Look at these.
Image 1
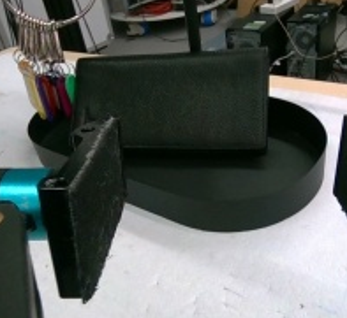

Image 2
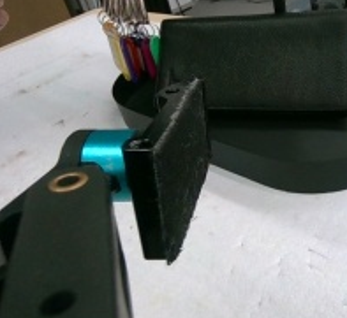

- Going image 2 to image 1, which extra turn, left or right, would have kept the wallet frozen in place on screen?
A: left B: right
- A
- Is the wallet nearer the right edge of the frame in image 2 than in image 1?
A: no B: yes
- B
